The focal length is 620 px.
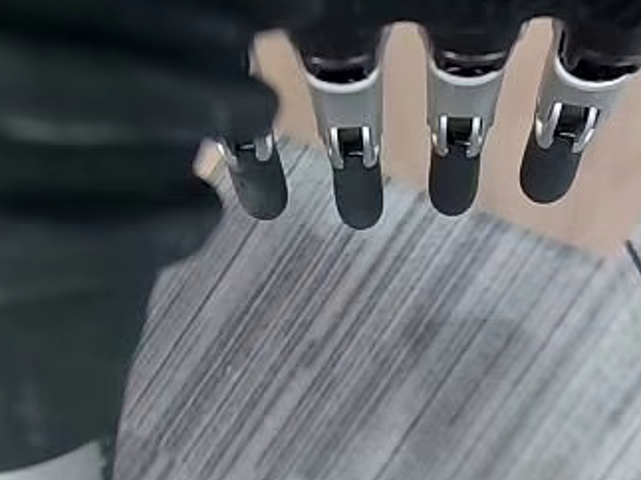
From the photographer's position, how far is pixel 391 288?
0.652 meters

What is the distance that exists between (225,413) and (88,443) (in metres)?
0.613

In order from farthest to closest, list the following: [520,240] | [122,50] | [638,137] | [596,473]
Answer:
[520,240] → [596,473] → [638,137] → [122,50]

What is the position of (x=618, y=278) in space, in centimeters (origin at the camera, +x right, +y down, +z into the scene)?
(28.7, 3.8, 60.7)

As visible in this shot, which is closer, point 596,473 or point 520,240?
point 596,473

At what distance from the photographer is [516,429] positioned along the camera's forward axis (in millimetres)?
590

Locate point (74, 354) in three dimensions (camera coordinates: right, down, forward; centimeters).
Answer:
(-2.5, 1.1, 6.2)

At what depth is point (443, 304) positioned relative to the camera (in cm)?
63.7

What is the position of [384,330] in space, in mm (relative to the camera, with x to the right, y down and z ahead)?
(65, 94, 643)

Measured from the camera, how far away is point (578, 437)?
22.70 inches

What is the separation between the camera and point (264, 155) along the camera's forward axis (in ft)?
0.549

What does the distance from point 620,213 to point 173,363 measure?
46.5cm

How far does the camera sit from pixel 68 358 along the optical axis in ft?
0.202

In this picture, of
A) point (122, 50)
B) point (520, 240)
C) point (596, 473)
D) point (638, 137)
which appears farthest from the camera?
point (520, 240)

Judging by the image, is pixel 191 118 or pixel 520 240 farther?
pixel 520 240

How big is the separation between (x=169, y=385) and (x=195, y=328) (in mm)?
70

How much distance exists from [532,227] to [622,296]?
109 millimetres

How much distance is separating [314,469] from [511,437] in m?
0.201

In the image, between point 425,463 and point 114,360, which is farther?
point 425,463

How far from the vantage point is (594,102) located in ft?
0.463

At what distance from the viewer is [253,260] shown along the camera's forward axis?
69.2 centimetres

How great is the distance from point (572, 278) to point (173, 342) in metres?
0.424

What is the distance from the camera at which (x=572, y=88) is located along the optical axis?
13.7cm
